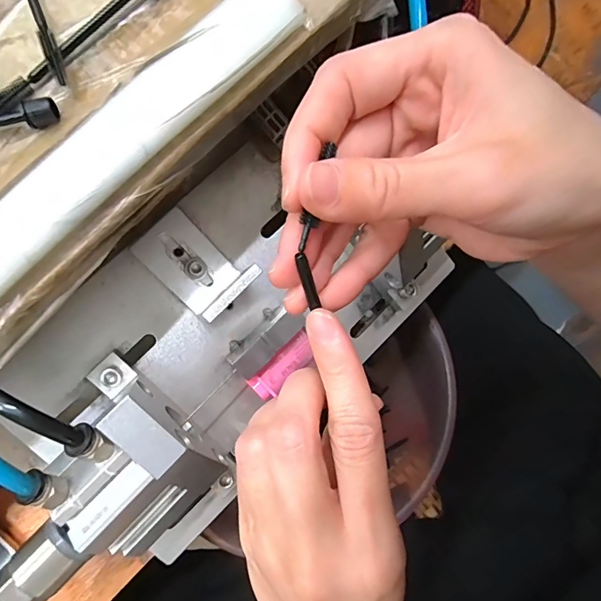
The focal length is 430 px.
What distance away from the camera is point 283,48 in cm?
19.0

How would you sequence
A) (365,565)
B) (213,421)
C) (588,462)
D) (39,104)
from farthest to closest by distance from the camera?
(588,462)
(213,421)
(39,104)
(365,565)

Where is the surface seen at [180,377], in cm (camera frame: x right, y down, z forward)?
(-7.4, 4.8, 25.9)

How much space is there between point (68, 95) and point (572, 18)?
404mm

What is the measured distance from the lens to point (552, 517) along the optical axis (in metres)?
0.347

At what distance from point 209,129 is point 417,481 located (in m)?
0.463

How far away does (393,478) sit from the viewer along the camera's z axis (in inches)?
20.06

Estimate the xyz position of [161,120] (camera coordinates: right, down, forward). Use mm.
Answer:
(-55, -70, 172)

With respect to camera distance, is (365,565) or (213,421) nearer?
(365,565)

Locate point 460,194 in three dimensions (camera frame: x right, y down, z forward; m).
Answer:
(0.045, -0.030, 0.126)

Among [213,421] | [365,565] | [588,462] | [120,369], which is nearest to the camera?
[365,565]

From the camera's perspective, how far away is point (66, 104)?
0.182m

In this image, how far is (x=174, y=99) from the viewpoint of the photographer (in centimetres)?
17.3

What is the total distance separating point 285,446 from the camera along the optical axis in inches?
5.09

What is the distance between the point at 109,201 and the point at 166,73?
2.18 inches

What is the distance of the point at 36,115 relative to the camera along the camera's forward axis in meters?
0.173

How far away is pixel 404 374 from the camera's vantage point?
0.575 metres

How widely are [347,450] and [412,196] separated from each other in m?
0.081

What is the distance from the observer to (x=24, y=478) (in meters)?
0.175

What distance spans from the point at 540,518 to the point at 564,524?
19 millimetres

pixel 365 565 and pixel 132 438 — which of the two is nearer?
pixel 365 565

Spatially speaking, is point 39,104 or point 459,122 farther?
point 39,104

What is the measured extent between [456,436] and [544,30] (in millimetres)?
375
